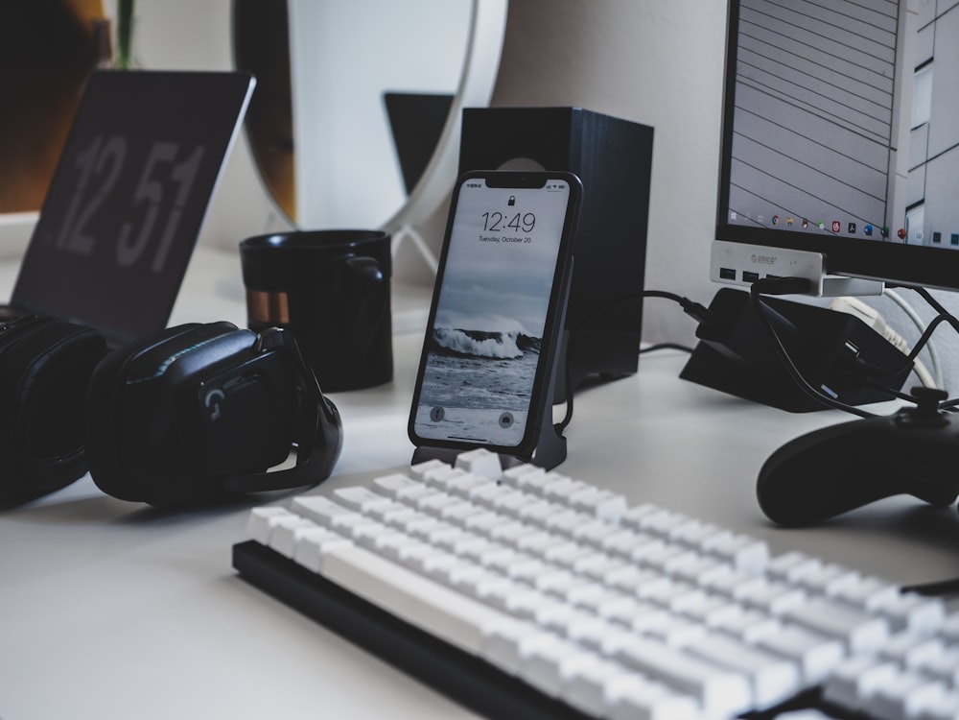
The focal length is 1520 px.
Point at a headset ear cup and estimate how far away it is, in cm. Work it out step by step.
Location: (153, 415)
Edges: (127, 499), (186, 324)
Size in the image = √((186 − 127)² + (499 − 324)²) = 185 px
True size ≈ 8.8 cm
Depth = focal length × true size / size in the image = 1520 × 8.8 / 185 = 72.3 cm
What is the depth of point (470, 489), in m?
0.69
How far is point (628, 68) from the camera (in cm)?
113.8
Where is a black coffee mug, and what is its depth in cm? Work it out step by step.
Location: (326, 300)
Edges: (268, 235), (391, 377)
Size in the image = √((391 − 268)² + (377 − 235)²) = 188 px
True size ≈ 11.9 cm
Depth = focal length × true size / size in the image = 1520 × 11.9 / 188 = 96.2 cm
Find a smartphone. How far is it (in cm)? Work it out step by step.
Location: (497, 311)
Edges: (468, 445), (526, 173)
Size in the image = √((526 − 468)² + (445 − 173)²) = 278 px
True size ≈ 14.7 cm
Depth = focal length × true size / size in the image = 1520 × 14.7 / 278 = 80.4 cm
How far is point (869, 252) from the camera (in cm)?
75.7
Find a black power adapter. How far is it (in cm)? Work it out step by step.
Location: (805, 344)
Edges: (699, 342), (908, 369)
Size in the image = √((908 − 699)² + (369 − 342)²) = 211 px
True size ≈ 12.7 cm
Depth = focal length × true size / size in the image = 1520 × 12.7 / 211 = 91.5 cm
